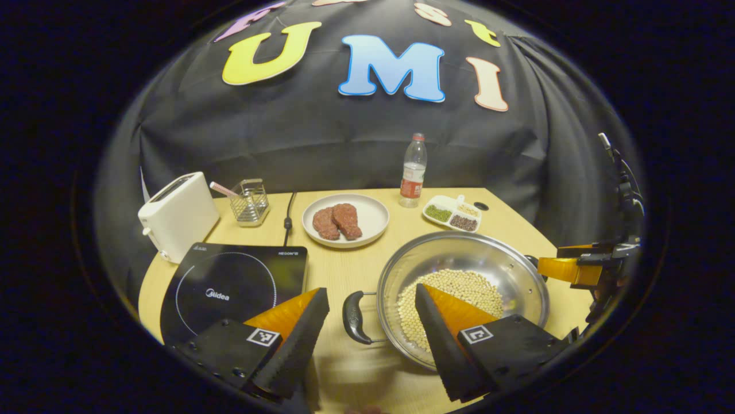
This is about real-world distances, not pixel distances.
Q1. How far is point <404, 259> located from point <396, 306>?
A1. 8.3 centimetres.

Q2. How far from the camera would you say point <457, 260> is?
A2. 29.4 centimetres.

Q3. Which of these is closer to the viewer: point <459, 138> or point <404, 259>?
A3. Point <404, 259>.

Q4. Find which of point <396, 306> and point <441, 110> lies farther from the camera.
A4. Point <441, 110>.

Q5. Let me know the depth of point <291, 292>.
A5. 21.5 centimetres.

Q6. Can you tell how far point <270, 157> is from the camera?
A6. 52.0 centimetres.

